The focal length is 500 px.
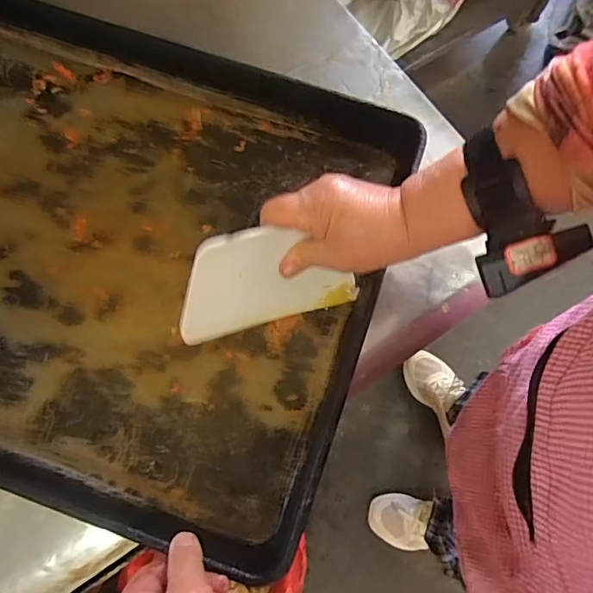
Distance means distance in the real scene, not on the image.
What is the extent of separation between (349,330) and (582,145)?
225 millimetres

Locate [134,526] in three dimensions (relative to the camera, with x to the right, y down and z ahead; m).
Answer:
(-0.114, 0.161, 0.350)

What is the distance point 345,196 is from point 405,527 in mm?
866

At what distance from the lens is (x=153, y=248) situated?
45.7cm

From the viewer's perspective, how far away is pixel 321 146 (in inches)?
19.34

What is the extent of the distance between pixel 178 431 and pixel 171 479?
3.7cm

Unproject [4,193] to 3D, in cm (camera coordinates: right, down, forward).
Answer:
(-27.3, -9.7, 46.7)

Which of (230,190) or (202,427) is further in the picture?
(230,190)

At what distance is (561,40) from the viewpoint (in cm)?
126.0

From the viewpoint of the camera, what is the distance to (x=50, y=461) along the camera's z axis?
1.299 ft

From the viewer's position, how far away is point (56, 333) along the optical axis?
1.414ft

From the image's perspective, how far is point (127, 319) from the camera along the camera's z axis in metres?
0.437

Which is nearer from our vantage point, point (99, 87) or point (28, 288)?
point (28, 288)

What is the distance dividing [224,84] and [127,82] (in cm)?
10.7

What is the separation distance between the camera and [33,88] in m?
0.505

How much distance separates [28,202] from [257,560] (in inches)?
14.62

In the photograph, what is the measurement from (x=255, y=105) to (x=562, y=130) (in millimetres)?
307

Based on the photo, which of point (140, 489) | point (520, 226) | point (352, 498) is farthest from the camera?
point (352, 498)

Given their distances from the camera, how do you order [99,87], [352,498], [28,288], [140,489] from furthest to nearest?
[352,498] > [99,87] > [28,288] > [140,489]

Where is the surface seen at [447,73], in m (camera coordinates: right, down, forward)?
(0.450, -0.663, 1.486)

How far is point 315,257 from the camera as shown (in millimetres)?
368

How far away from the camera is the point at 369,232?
34.6cm
